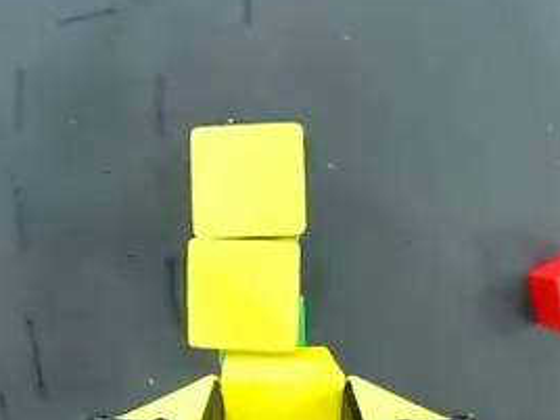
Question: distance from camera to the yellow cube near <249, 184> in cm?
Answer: About 11.6cm.

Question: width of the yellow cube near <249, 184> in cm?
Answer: About 3.0cm.

